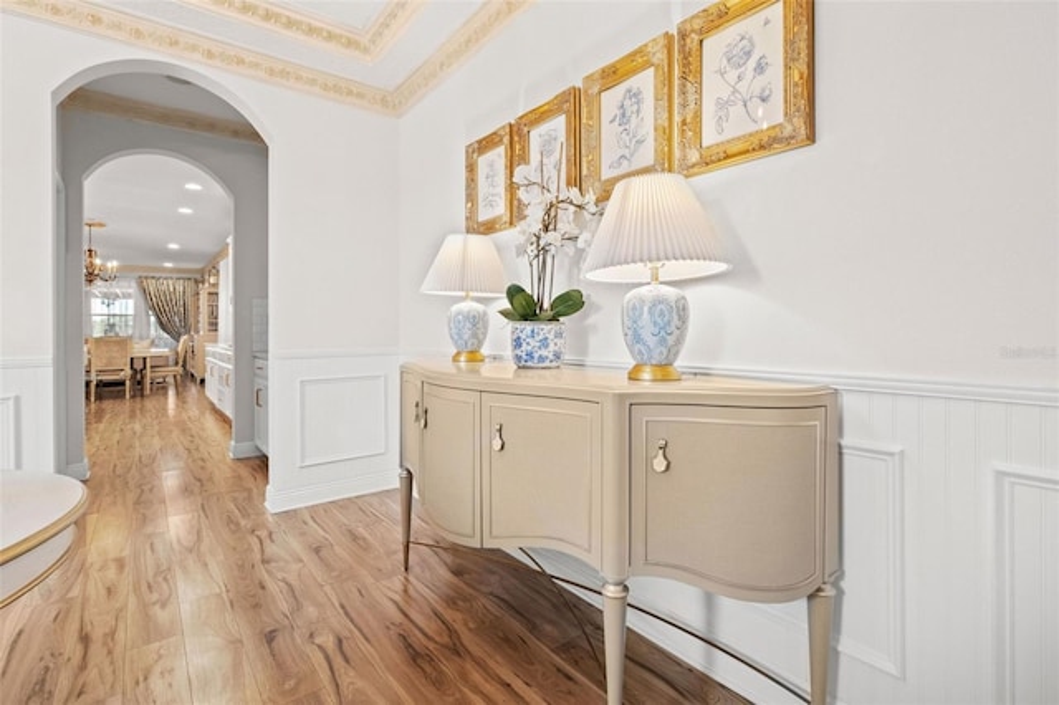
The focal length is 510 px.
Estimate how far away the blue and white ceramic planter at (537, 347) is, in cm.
173.1
